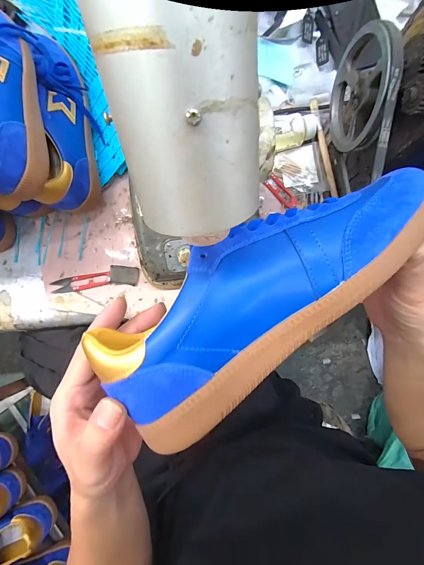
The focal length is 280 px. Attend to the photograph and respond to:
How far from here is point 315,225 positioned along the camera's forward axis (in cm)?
17.1

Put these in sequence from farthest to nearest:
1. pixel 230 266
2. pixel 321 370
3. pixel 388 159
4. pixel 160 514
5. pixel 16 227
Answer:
pixel 321 370 > pixel 16 227 > pixel 160 514 > pixel 388 159 > pixel 230 266

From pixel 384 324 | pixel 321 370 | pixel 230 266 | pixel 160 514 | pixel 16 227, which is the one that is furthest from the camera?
pixel 321 370

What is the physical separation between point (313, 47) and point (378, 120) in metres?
0.32

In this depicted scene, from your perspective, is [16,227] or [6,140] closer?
[6,140]

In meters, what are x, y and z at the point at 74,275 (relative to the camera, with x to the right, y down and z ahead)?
(-0.221, -0.011, 0.450)

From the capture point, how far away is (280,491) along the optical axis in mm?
308

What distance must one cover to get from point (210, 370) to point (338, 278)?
93 mm

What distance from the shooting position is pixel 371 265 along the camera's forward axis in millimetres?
161

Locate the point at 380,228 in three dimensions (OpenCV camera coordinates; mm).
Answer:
(97, -32, 162)

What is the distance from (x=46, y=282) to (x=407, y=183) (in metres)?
0.48

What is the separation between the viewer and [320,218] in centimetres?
17.2

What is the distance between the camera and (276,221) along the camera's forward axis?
0.18 meters

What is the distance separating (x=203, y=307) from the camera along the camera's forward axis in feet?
0.53

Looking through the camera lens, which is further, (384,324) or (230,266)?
(384,324)

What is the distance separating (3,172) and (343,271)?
339 millimetres

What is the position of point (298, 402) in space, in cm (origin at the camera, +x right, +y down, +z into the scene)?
(14.1, 19.6, 45.7)

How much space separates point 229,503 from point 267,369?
0.822ft

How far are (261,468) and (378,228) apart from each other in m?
0.31

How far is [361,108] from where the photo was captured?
1.037 ft

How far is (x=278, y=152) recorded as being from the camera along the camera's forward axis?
0.46 meters

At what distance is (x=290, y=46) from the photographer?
1.582 ft

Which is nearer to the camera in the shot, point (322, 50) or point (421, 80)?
point (421, 80)
